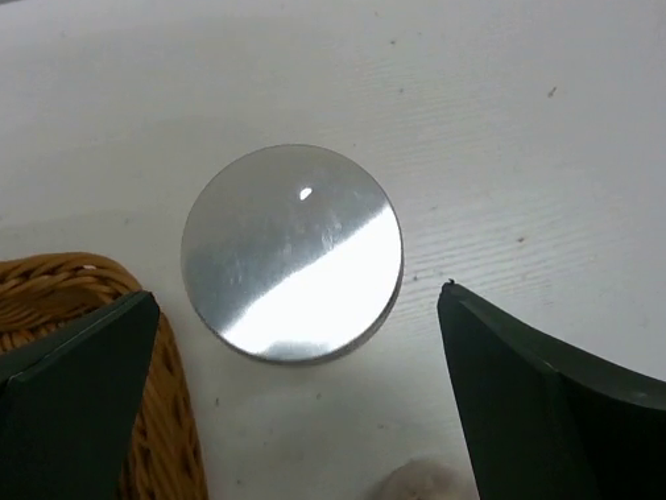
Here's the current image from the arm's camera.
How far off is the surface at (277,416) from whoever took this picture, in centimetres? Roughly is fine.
27 cm.
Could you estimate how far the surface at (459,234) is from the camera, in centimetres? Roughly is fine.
I'd estimate 29 cm.
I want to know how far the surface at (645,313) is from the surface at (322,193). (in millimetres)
It's about 224 mm.
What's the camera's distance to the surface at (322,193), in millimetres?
About 133 mm.
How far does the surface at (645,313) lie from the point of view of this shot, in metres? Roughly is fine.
Its depth is about 0.28 m.
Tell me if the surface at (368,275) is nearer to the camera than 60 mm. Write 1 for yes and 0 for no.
0
